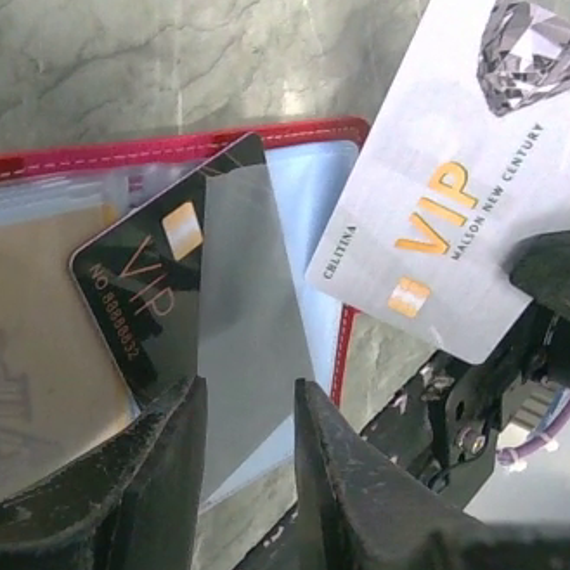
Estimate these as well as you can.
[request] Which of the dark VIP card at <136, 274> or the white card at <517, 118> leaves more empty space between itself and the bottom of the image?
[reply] The white card.
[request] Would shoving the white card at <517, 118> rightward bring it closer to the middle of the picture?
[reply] No.
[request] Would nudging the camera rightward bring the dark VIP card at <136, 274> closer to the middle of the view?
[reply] No.
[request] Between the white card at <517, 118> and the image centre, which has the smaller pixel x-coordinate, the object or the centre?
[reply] The centre.
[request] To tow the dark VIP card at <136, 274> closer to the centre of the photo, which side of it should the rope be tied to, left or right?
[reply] Right.
